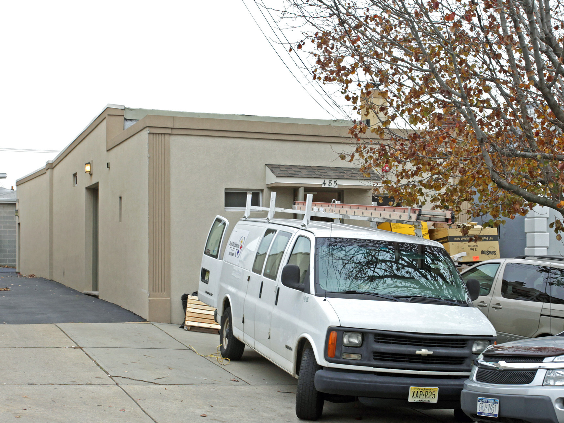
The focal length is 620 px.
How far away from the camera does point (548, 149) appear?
939 cm

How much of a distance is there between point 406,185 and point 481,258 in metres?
4.40

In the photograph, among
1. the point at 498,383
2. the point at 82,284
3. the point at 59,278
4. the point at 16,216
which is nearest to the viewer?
the point at 498,383

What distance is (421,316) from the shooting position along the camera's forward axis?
6341 millimetres

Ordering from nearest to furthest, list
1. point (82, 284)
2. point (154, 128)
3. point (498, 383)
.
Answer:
1. point (498, 383)
2. point (154, 128)
3. point (82, 284)

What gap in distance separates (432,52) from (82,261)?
42.7 ft

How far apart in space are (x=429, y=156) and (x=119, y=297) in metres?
8.92

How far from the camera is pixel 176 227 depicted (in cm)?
1255

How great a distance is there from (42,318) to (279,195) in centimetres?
529

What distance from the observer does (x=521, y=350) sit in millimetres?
5278

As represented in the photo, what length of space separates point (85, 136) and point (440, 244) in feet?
42.2

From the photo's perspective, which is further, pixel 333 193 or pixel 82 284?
pixel 82 284

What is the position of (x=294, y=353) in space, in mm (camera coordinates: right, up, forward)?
(136, -1552, 6823)

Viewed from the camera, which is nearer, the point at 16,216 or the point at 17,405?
the point at 17,405

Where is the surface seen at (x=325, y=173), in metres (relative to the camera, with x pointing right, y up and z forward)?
(0.91, 0.81, 13.13)

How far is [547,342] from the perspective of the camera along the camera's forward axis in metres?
5.39

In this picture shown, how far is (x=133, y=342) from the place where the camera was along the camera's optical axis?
32.6 feet

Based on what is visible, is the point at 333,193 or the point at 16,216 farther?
the point at 16,216

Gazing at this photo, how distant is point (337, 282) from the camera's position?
6832 millimetres

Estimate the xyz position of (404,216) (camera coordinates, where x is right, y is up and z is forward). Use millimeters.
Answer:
(1509, -56, 7661)

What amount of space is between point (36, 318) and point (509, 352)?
918 centimetres

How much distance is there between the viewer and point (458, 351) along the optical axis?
6241 millimetres

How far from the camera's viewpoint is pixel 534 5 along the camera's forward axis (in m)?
7.49
